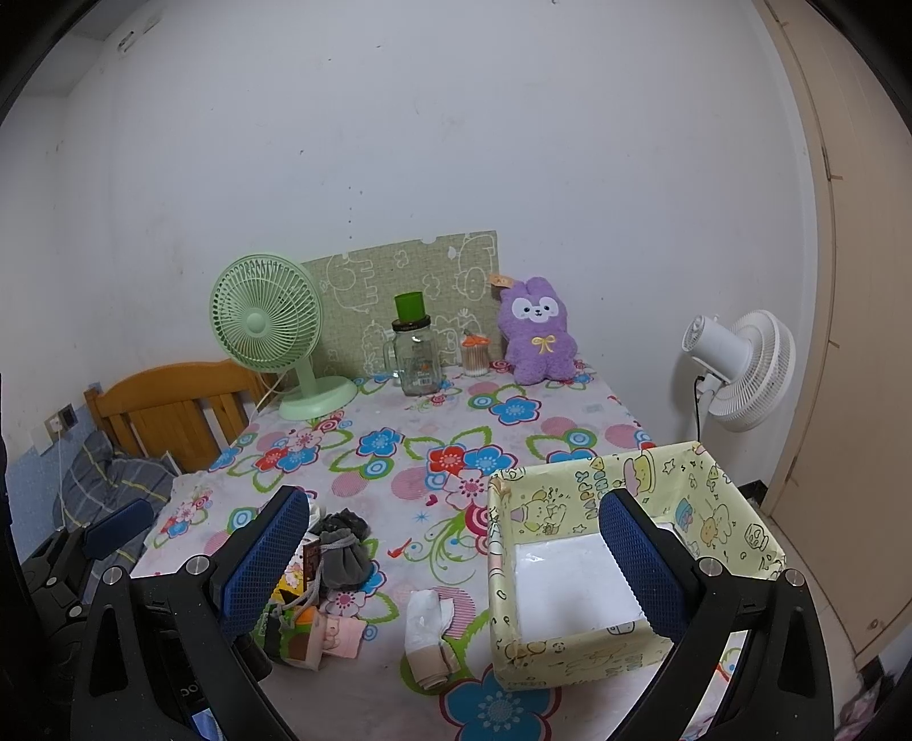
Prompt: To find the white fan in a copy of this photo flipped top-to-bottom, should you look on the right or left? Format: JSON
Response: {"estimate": "right"}

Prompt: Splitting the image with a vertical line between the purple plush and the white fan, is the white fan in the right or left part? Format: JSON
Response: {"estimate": "right"}

